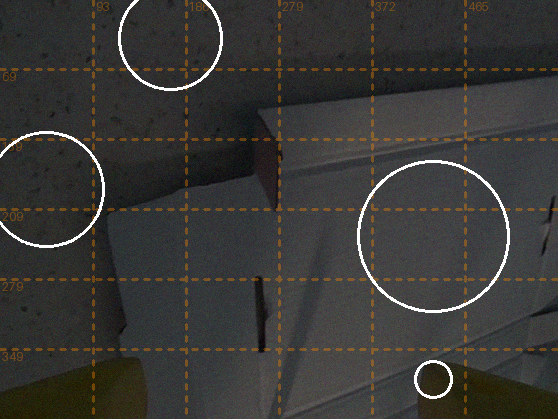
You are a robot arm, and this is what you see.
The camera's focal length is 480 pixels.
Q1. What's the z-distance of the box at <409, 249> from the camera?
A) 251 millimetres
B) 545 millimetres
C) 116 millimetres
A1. A

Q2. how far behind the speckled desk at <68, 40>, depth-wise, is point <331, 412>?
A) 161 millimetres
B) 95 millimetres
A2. B

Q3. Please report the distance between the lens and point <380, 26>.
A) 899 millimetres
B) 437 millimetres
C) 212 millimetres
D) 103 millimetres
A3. C

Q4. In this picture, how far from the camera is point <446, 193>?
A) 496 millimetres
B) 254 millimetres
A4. B

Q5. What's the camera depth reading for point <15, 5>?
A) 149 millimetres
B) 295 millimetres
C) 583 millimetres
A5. A

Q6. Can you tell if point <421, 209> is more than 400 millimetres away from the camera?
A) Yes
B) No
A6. B

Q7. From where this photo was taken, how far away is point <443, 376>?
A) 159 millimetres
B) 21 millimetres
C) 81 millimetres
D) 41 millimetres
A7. C

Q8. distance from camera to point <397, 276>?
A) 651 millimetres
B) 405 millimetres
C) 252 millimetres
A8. C

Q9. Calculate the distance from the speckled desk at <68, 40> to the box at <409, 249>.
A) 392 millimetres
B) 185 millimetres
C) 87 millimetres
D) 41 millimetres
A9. B

